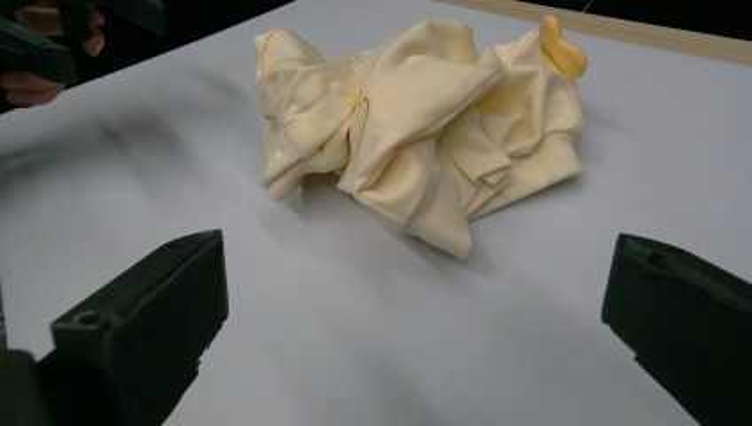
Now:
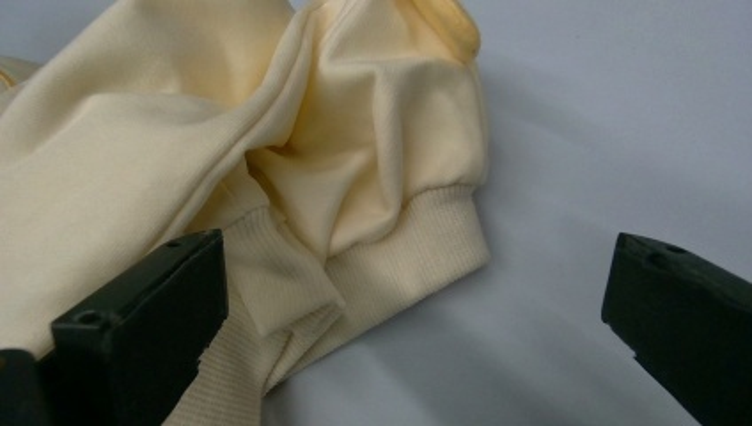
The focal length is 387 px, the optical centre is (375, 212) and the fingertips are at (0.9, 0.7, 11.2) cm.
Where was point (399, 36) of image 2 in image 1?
[543, 62]
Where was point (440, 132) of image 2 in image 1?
[561, 107]
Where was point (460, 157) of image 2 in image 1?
[571, 119]
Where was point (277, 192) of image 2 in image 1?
[482, 118]
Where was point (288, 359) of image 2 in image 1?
[477, 201]
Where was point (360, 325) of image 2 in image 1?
[514, 196]
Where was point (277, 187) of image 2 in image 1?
[482, 116]
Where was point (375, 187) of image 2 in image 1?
[526, 129]
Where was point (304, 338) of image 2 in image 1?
[486, 193]
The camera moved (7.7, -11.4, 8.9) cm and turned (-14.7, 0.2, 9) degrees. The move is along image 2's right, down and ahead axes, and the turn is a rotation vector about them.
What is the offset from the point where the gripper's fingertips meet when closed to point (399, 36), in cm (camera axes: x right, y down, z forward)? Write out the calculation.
Match in image 1: (543, 62)
Lens distortion: small
With the camera's turn undone = (543, 62) rotated by (14.7, -0.2, -9) degrees = (530, -98)
Disparity in y = -98 - 36 = -134 px
Pixels from centre = -98 - 212 = -310 px
Depth = (focal length * move down - pixels from centre * move ahead) / disparity = (387 * (-11.4) - (-310) * 8.9) / (-134) = (-4411.8 - (-2759)) / (-134) = -1652.8 / (-134) = 12.3 cm
Right of the camera = (x - centre x) * depth / focal length = (399 - 375) * 12.3 / 387 = 0.8 cm
Down from the camera = (y - centre y) * depth / focal length = (36 - 212) * 12.3 / 387 = -5.6 cm
From the fingertips = (right, down, depth) - fingertips = (0.8, -5.6, 12.3) - (0.9, 0.7, 11.2) = (-0.1, -6.3, 1.1) cm
Would closing now pinch that exact spot? no
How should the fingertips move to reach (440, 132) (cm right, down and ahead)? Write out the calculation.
Match in image 1: (561, 107)
Lens distortion: small
With the camera's turn undone = (561, 107) rotated by (14.7, -0.2, -9) degrees = (553, -43)
Disparity in y = -43 - 132 = -175 px
Pixels from centre = -43 - 212 = -255 px
Depth = (focal length * move down - pixels from centre * move ahead) / disparity = (387 * (-11.4) - (-255) * 8.9) / (-175) = (-4411.8 - (-2269.5)) / (-175) = -2142.3 / (-175) = 12.2 cm
Right of the camera = (x - centre x) * depth / focal length = (440 - 375) * 12.2 / 387 = 2.0 cm
Down from the camera = (y - centre y) * depth / focal length = (132 - 212) * 12.2 / 387 = -2.5 cm
From the fingertips = (right, down, depth) - fingertips = (2.0, -2.5, 12.2) - (0.9, 0.7, 11.2) = (1.1, -3.2, 1.0) cm
Would closing now pinch that exact spot? no
